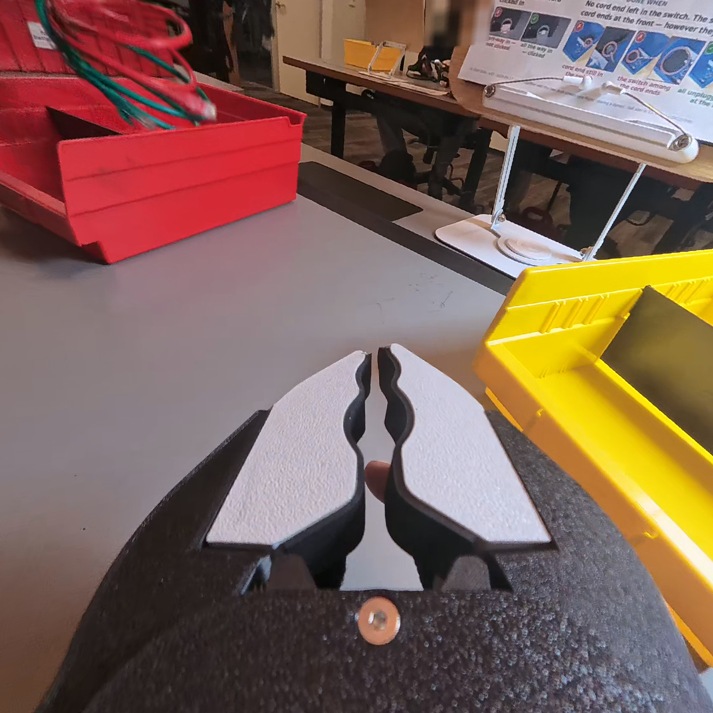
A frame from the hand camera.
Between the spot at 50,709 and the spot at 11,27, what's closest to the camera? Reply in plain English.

Looking at the spot at 50,709 and the spot at 11,27, what sits nearer the lens is the spot at 50,709.

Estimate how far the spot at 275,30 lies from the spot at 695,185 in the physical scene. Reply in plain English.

From the spot at 695,185 to the spot at 275,30 it is 564.8 cm.

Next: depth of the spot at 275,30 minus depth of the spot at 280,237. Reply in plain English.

The distance from the camera to the spot at 275,30 exceeds that to the spot at 280,237 by 442.2 cm.

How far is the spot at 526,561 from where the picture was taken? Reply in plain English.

The spot at 526,561 appears at a camera distance of 5.7 cm.

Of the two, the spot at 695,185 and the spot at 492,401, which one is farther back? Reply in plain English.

In terms of distance to the camera, between the spot at 695,185 and the spot at 492,401 the larger belongs to the spot at 695,185.

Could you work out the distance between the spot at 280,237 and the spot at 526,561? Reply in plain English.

The spot at 280,237 and the spot at 526,561 are 43.4 cm apart.

